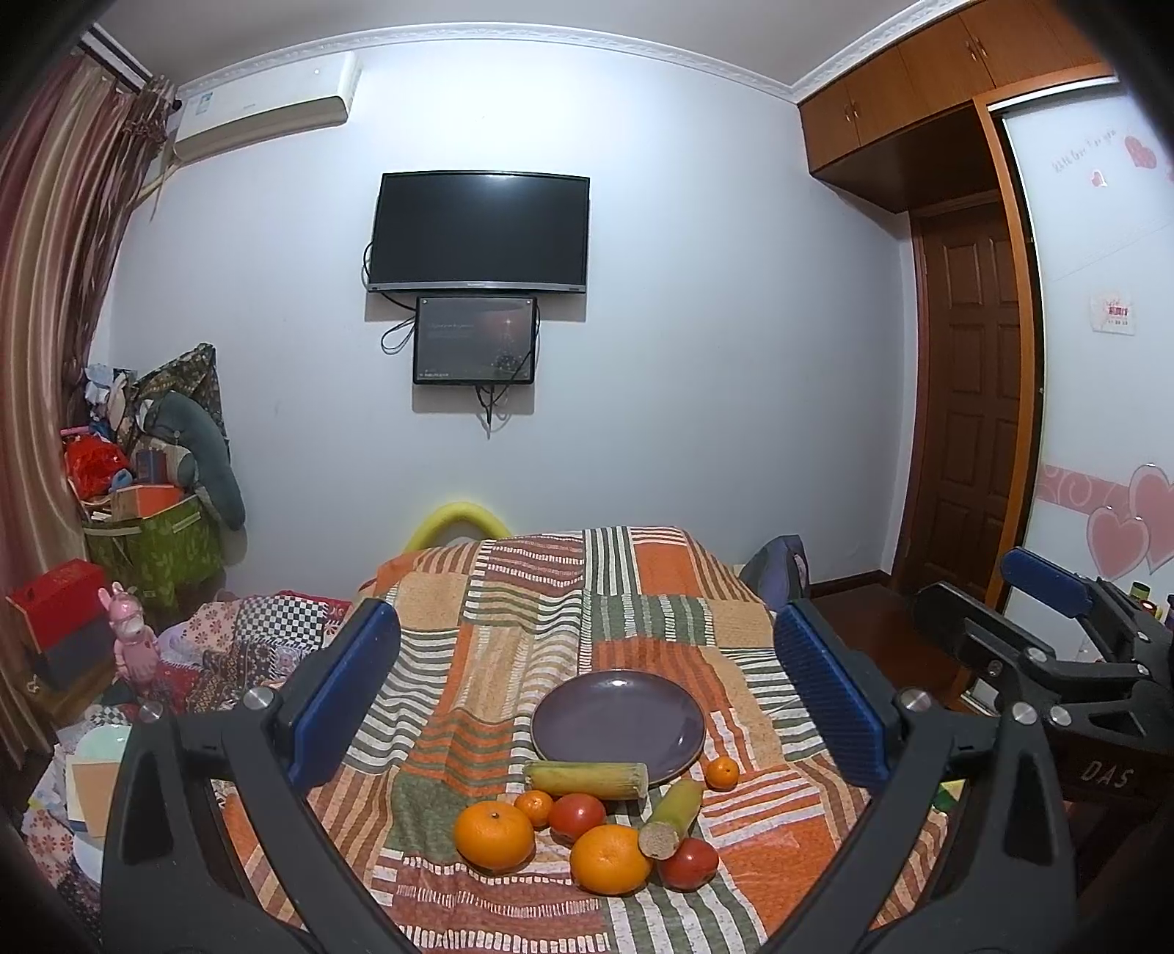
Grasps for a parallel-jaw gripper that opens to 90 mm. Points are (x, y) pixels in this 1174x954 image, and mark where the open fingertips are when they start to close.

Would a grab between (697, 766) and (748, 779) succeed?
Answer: Yes

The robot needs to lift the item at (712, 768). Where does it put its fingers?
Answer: [[697, 768], [748, 776]]

